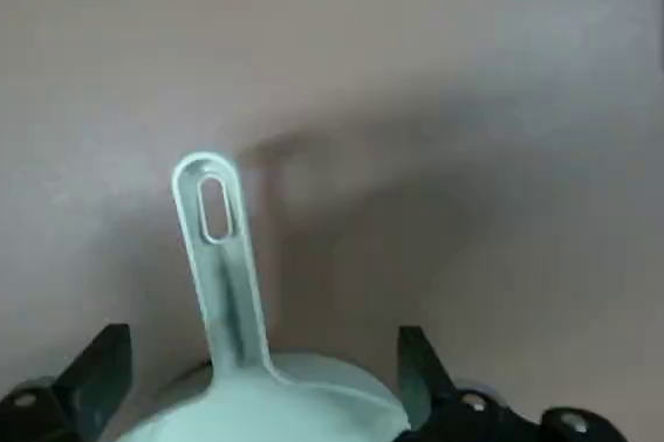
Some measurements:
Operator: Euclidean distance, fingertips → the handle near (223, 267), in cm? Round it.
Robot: About 8 cm.
